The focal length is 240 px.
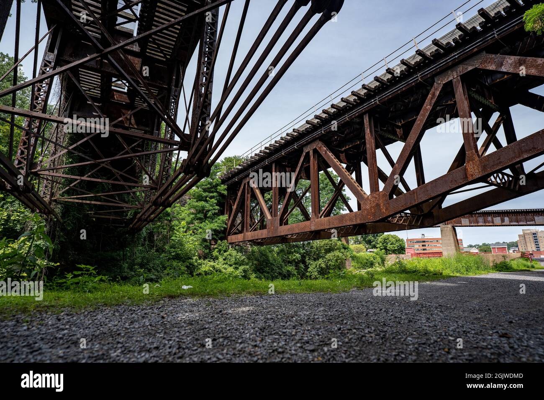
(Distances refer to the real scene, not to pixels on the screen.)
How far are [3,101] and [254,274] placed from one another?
36468 mm

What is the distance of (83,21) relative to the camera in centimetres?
739

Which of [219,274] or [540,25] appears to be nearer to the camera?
[540,25]

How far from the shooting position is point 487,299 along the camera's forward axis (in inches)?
329

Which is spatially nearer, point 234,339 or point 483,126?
point 234,339

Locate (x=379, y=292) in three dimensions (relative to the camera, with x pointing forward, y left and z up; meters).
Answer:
(10.31, -4.54, -3.89)

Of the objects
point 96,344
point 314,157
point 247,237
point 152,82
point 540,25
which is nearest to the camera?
point 96,344

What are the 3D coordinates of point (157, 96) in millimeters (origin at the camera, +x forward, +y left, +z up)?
(10578, 4963, 4493)

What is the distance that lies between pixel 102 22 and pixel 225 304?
25.7ft

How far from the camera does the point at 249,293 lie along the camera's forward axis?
393 inches

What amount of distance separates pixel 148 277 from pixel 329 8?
14927 mm

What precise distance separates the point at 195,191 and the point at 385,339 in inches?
732

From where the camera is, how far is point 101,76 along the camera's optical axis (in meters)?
9.38

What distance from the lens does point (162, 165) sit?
32.6ft

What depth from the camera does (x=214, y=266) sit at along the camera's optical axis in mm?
17734

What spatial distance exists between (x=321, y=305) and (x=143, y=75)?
1059cm

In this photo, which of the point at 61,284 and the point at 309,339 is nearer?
the point at 309,339

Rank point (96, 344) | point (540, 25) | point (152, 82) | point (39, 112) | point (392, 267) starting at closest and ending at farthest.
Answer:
point (96, 344) < point (540, 25) < point (39, 112) < point (152, 82) < point (392, 267)

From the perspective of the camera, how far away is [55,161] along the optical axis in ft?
36.2

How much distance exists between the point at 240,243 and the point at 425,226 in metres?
14.8

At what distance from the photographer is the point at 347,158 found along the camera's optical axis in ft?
42.3

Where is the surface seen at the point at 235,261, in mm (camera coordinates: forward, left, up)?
(18906, 2827, -4734)

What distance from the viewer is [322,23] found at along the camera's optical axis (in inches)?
149
